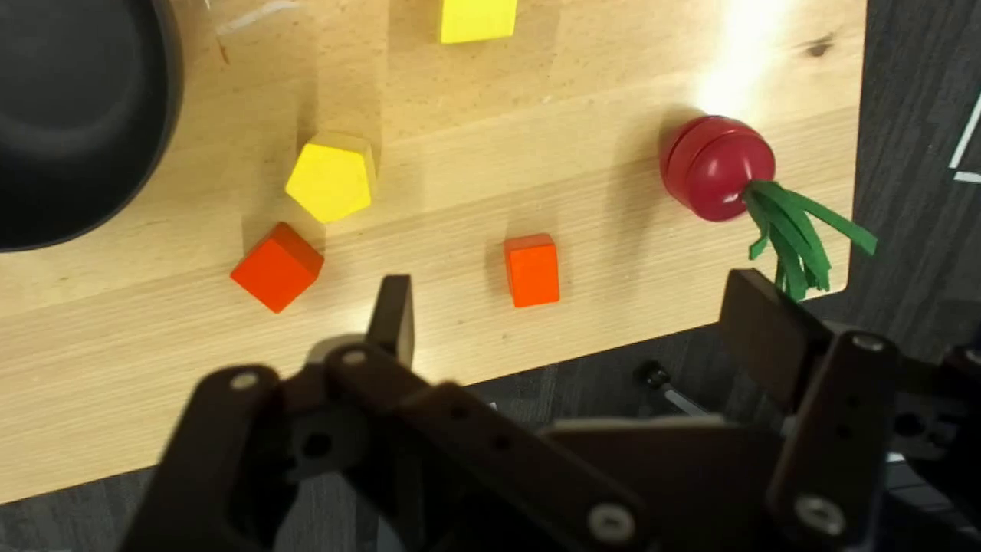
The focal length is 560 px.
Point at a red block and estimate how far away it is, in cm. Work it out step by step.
Pixel: (277, 267)
Edges: (253, 296), (306, 241)
Apparent size = √((306 - 253)² + (296 - 241)²) = 76 px
Physical size ≈ 4.4 cm
Distance from the camera = focal length × physical size / apparent size = 560 × 4.4 / 76 = 32.4 cm
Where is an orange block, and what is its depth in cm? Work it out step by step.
Pixel: (533, 271)
Edges: (528, 235), (537, 305)
Apparent size = √((537 - 528)² + (305 - 235)²) = 71 px
Physical size ≈ 4.4 cm
Distance from the camera = focal length × physical size / apparent size = 560 × 4.4 / 71 = 34.7 cm
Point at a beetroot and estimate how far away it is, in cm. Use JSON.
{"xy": [716, 169], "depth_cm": 29.4}
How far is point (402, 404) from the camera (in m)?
0.089
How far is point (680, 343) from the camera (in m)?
1.332
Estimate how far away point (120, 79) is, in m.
0.294
